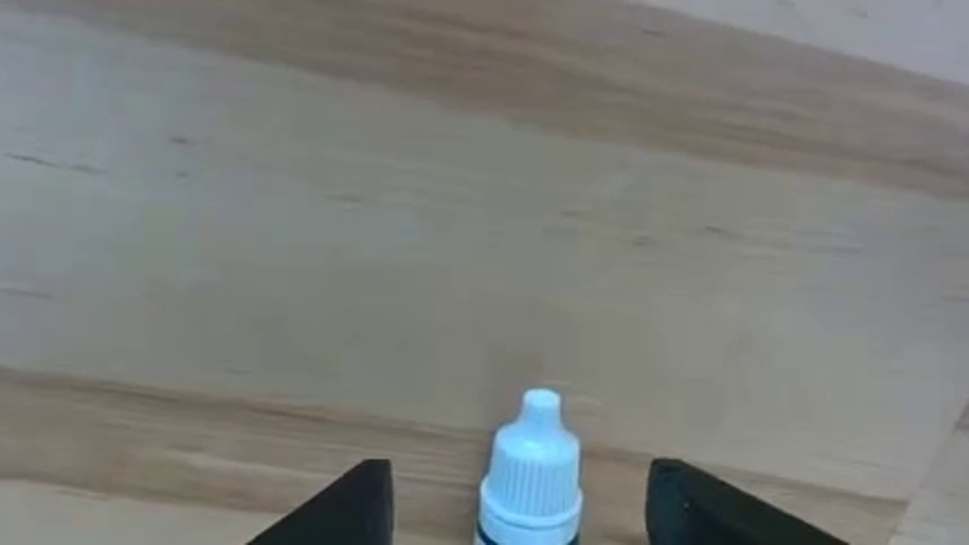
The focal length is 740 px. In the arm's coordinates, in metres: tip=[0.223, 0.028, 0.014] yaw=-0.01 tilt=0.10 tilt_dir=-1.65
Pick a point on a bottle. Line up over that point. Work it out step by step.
Bottle: pixel (527, 534)
Spot straight below the gripper: (531, 450)
Gap right in the picture ≈ -0.001 m
Gap up in the picture ≈ -0.014 m
Picture right, in the arm's axes = (cos(yaw), sin(yaw)) = (cos(-0.01), sin(-0.01)) = (1.000, -0.010)
Picture up, in the arm's axes = (-sin(yaw), cos(yaw)) = (0.010, 1.000)
Move = gap right * picture right + gap up * picture up = -0.001 * (1.000, -0.010) + (-0.014) * (0.010, 1.000) = (-0.001, -0.014) m
Target = tip + move = (0.223, 0.028) + (-0.001, -0.014) = (0.222, 0.014) m
Length of the move = sqrt((-0.001)^2 + (-0.014)^2) = 0.014 m
Lined up before the move (within 0.02 m)? 0.014 < 0.02, so yes
